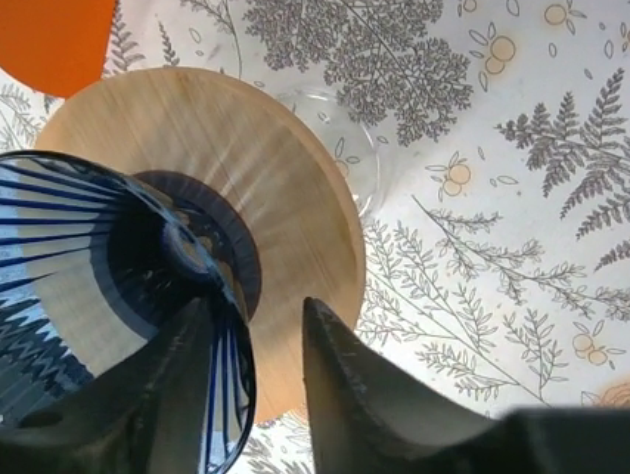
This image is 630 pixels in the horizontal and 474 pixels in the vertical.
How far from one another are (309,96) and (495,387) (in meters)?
0.185

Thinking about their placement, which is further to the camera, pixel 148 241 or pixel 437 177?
pixel 437 177

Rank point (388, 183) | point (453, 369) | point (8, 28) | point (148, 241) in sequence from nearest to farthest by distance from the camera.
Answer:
point (148, 241)
point (8, 28)
point (388, 183)
point (453, 369)

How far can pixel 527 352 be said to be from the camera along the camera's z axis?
12.26 inches

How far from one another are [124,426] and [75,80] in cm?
28.8

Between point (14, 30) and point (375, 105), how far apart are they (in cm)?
17.6

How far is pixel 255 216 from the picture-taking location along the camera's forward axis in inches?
6.51

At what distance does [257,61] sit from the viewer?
0.299 meters

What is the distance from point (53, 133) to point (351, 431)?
14.8 centimetres

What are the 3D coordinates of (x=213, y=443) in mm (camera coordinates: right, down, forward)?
(-25, 51, 141)

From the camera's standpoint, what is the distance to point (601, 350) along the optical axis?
0.301 m

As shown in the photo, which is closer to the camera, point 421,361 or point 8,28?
point 8,28

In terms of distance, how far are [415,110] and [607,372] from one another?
0.164 metres

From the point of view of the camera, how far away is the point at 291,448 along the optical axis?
1.234 ft

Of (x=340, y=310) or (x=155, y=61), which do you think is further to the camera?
(x=155, y=61)

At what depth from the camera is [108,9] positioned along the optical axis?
1.007 feet

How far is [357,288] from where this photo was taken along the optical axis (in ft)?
0.547

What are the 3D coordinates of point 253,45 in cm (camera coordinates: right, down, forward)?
(-3.2, -9.9, 29.7)

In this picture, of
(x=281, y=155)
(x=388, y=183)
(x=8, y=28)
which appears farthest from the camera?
(x=388, y=183)

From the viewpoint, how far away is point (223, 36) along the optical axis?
29.9 cm

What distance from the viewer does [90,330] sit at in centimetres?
18.2

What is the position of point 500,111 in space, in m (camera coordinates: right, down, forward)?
(0.086, -0.058, 0.277)

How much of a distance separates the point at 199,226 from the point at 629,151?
0.212 m
